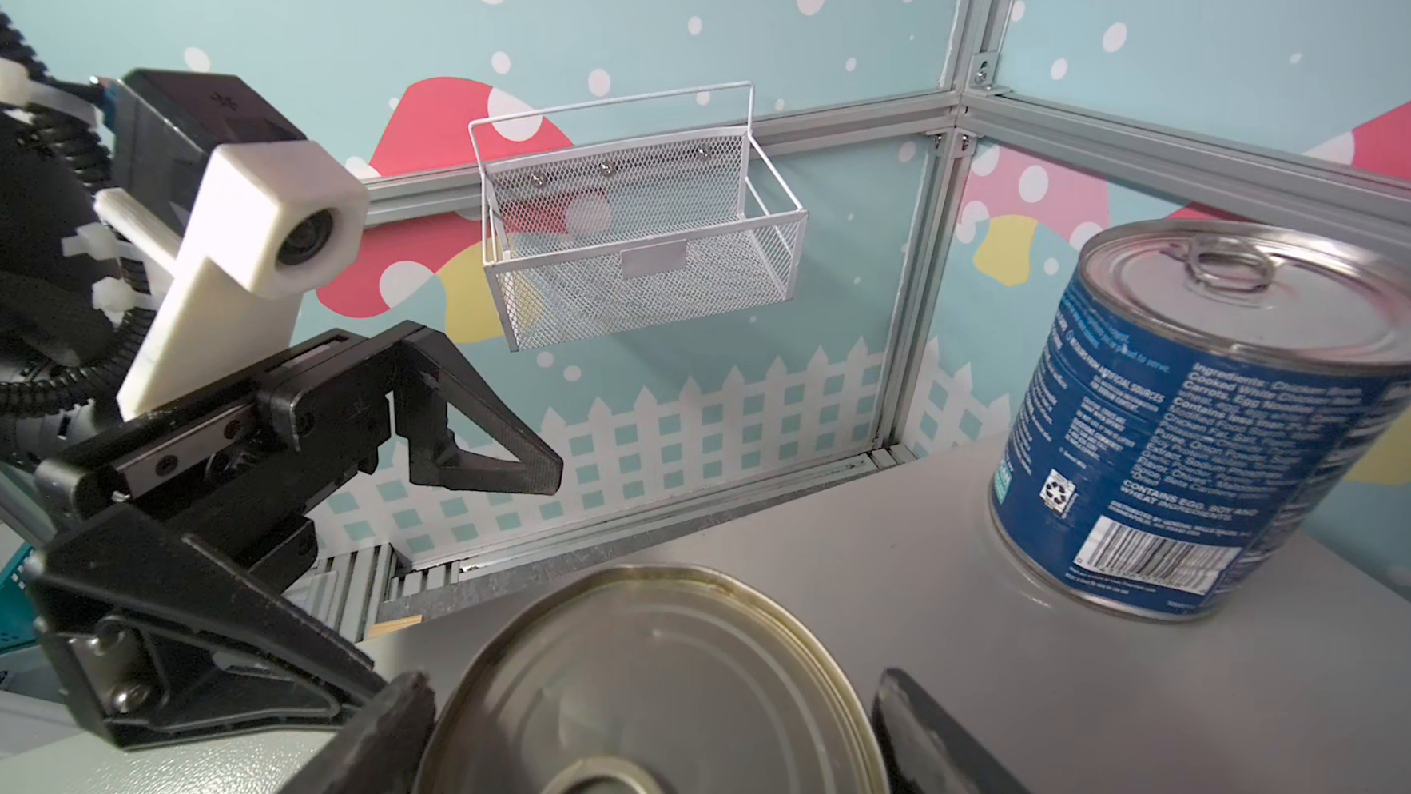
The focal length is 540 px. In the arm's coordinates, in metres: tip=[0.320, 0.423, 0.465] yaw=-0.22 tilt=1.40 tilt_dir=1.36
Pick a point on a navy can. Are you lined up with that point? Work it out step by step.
Navy can: at (1238, 353)
Going straight down, the gripper lands at: (646, 710)
Error right in the picture ~ 0.157 m
Error up in the picture ~ 0.073 m
Picture right, in the arm's axes = (cos(yaw), sin(yaw)) = (cos(-0.22), sin(-0.22)) = (0.976, -0.218)
Picture up, in the arm's axes = (-sin(yaw), cos(yaw)) = (0.218, 0.976)
Move = error right * picture right + error up * picture up = 0.157 * (0.976, -0.218) + 0.073 * (0.218, 0.976) = (0.169, 0.037) m
Goal = tip + move = (0.320, 0.423) + (0.169, 0.037) = (0.489, 0.460) m
Distance to move = sqrt(0.169**2 + 0.037**2) = 0.173 m
Lined up (within 0.02 m)? 0.173 >= 0.02, so no
